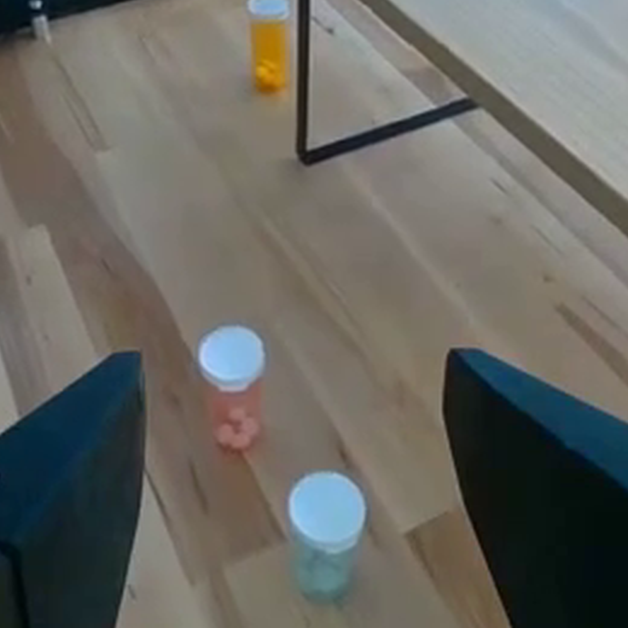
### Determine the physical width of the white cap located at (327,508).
I'd say 1.0 inches.

